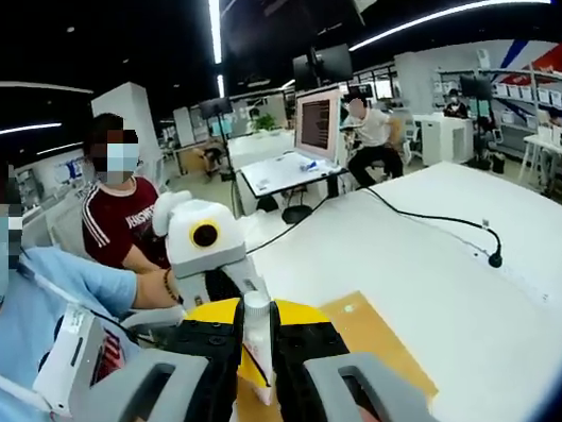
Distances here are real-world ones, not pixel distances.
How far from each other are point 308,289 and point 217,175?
427.4 centimetres

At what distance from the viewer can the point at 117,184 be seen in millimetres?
554

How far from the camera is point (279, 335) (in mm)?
77

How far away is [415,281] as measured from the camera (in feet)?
1.129

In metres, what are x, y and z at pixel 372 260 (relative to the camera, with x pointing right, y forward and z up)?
(0.188, 0.426, -0.103)

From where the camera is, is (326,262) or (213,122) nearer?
(326,262)

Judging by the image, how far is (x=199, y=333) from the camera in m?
0.073

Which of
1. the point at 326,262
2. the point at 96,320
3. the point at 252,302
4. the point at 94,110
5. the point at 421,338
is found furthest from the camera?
the point at 94,110

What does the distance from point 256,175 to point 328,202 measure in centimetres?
25.3

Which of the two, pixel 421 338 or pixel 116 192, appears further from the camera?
pixel 116 192

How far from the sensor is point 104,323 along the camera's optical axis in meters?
0.224

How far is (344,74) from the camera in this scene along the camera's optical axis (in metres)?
1.569

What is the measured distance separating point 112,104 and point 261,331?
4931mm

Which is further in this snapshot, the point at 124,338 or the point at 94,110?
the point at 94,110

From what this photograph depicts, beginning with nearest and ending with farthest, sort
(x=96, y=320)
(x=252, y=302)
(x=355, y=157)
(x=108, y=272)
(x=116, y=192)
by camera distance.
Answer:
(x=252, y=302), (x=96, y=320), (x=108, y=272), (x=116, y=192), (x=355, y=157)

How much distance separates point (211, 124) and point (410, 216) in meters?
4.169

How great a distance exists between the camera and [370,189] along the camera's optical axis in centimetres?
73.6

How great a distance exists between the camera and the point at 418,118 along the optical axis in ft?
9.244

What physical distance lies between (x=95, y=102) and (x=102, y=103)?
22.4 cm

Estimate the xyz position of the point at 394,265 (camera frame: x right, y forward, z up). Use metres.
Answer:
(0.228, 0.398, -0.109)

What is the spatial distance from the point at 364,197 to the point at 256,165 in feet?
1.393

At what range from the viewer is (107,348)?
0.199 m

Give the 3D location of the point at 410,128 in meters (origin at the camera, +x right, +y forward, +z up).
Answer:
(2.113, 2.990, 1.275)
